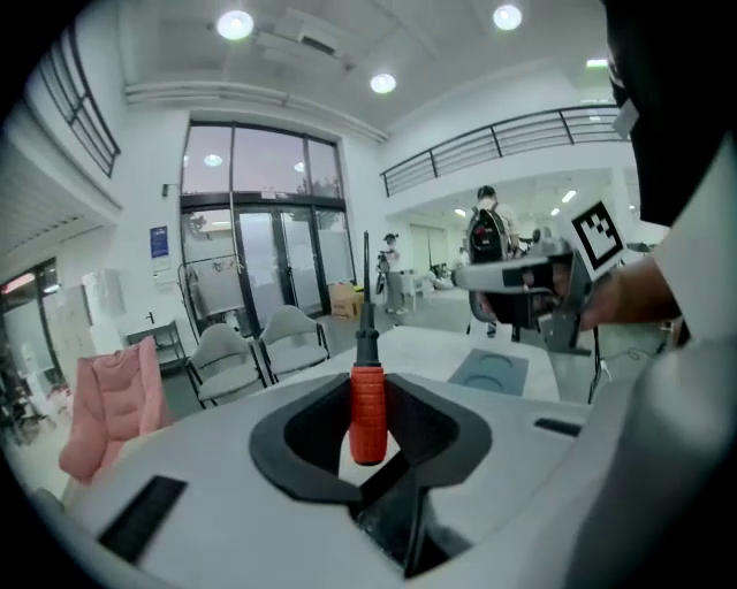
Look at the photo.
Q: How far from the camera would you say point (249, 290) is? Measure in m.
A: Approximately 2.808m.
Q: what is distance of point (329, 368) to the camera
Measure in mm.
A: It's 567mm away.
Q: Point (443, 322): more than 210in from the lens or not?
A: Nope
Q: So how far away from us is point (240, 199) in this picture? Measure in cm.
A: 251.3cm, roughly.
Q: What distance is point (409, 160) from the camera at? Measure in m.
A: 3.891m, roughly.
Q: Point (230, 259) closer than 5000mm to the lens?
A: Yep
